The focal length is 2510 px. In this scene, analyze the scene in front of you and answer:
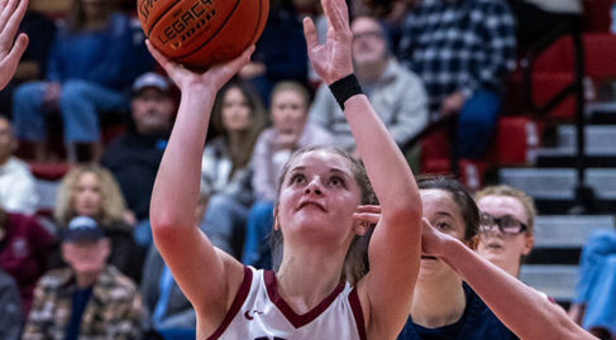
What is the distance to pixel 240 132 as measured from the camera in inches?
543

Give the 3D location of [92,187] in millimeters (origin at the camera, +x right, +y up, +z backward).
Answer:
(-1167, -96, -13649)

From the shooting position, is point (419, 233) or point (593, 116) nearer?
point (419, 233)

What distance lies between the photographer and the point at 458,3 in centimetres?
1464

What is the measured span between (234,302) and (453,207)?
4.06 ft

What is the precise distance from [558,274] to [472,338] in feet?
21.7

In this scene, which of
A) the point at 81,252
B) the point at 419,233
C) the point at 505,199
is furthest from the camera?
the point at 81,252

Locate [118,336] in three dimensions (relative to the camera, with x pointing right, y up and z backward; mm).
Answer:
(-907, -798, -12034)

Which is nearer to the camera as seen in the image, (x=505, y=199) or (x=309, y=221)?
(x=309, y=221)

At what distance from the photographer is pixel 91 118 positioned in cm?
1608

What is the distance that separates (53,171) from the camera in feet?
51.5

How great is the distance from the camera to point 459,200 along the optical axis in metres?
6.70

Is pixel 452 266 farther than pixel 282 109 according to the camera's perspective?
No

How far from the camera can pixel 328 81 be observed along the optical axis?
5.58 metres

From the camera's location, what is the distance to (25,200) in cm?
1478

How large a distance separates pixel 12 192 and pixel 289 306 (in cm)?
940

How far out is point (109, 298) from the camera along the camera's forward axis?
40.1 ft

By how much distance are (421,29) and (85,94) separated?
2425mm

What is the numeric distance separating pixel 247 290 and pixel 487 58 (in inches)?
348

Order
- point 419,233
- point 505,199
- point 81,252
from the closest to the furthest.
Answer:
1. point 419,233
2. point 505,199
3. point 81,252

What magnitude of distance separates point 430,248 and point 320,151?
0.63 metres

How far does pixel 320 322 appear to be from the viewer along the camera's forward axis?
552 centimetres

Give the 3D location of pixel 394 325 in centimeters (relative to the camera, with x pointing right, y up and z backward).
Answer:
(19, -35, -561)
